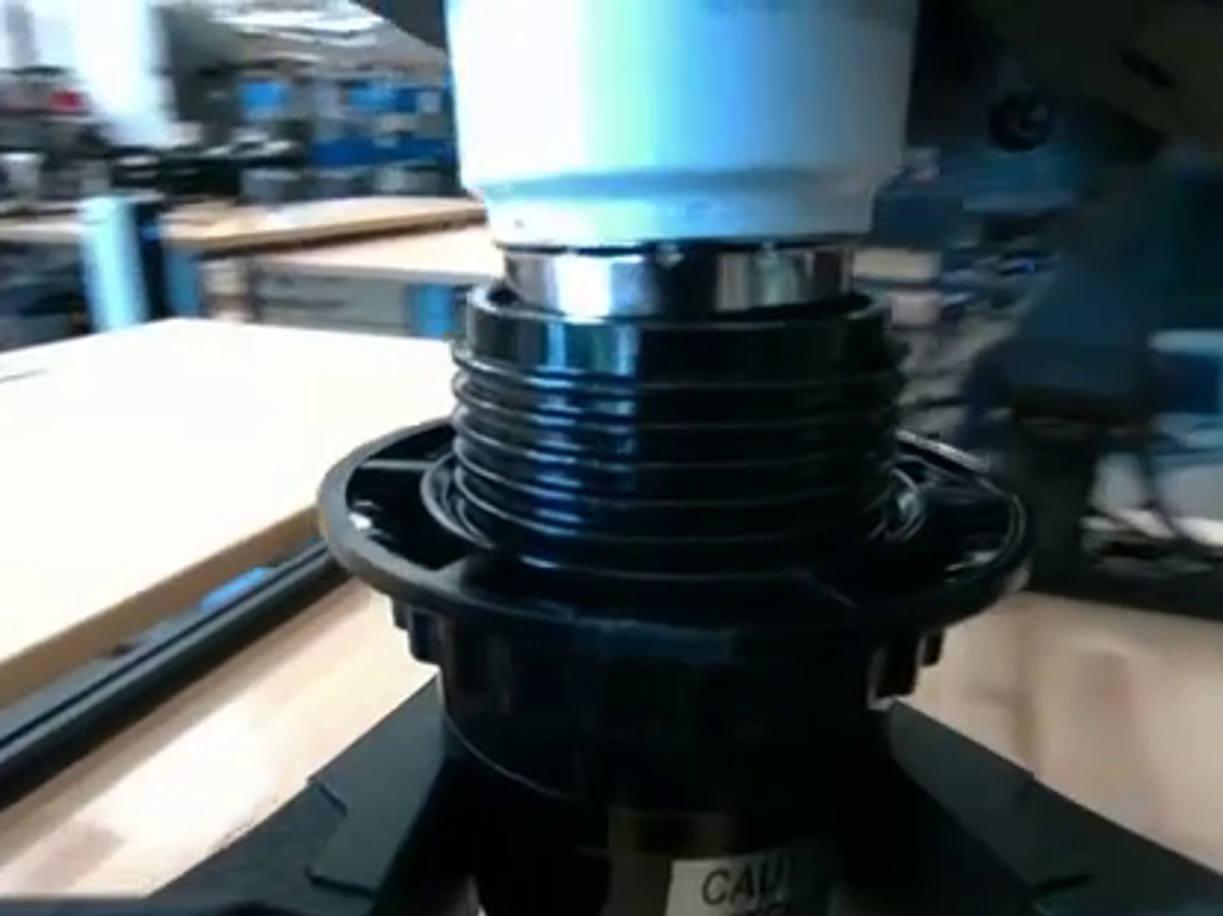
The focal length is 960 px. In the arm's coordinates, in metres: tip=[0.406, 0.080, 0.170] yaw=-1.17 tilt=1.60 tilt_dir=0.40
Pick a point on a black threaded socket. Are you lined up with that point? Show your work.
Black threaded socket: at (672, 444)
Where the gripper would land if lowered vertically: below the image
Error right in the image ~ -0.003 m
Error up in the image ~ -0.030 m (measured in the arm's xy plane; from this camera angle, the point appears above the landing spot)
Image right, in the arm's axes = (cos(yaw), sin(yaw)) = (cos(-1.17), sin(-1.17)) = (0.390, -0.921)
Image up, in the arm's axes = (-sin(yaw), cos(yaw)) = (0.921, 0.390)
Move = error right * image right + error up * image up = -0.003 * (0.390, -0.921) + (-0.030) * (0.921, 0.390) = (-0.029, -0.009) m
Target = tip + move = (0.406, 0.080) + (-0.029, -0.009) = (0.377, 0.071) m
Distance to move = sqrt((-0.029)**2 + (-0.009)**2) = 0.030 m
Lined up (within 0.02 m)? 0.030 >= 0.02, so no
